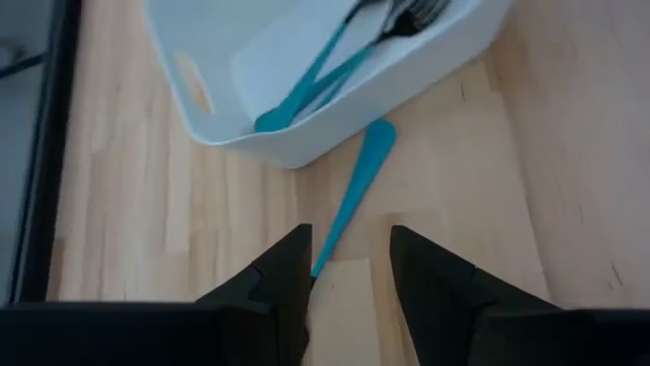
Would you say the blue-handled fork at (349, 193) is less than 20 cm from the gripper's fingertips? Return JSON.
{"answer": true}
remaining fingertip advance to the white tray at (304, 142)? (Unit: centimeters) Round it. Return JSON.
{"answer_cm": 9}
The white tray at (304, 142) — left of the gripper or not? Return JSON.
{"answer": true}
